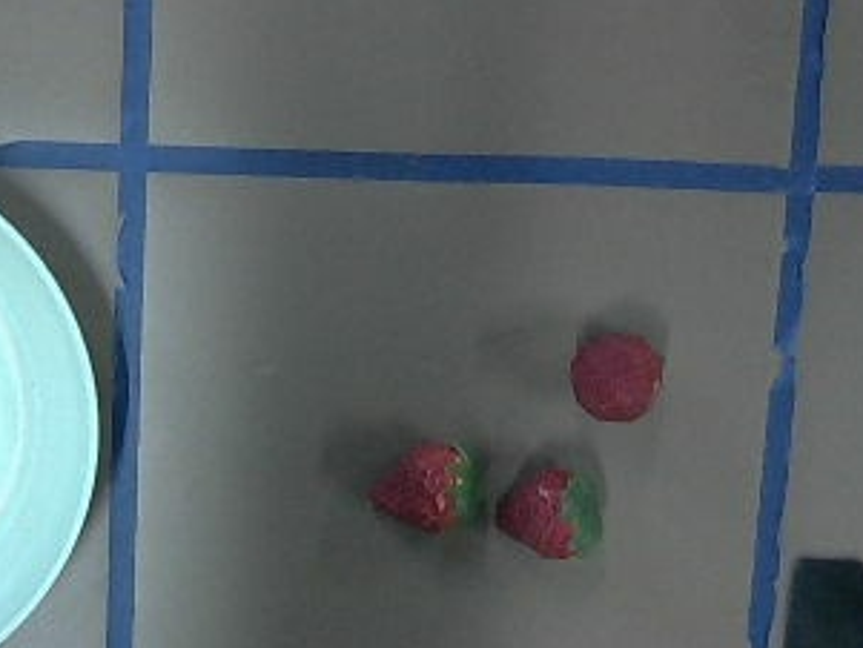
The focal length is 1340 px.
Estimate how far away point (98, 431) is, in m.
0.479
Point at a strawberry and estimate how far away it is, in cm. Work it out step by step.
Location: (428, 488)
Edge pixels: (404, 520), (467, 457)
Span in the image = √((467 - 404)² + (520 - 457)²) = 89 px
Real span ≈ 3.1 cm
Distance = focal length · real span / span in the image = 1340 · 3.1 / 89 = 46.7 cm
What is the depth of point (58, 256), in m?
0.471
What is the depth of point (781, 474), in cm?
48.9
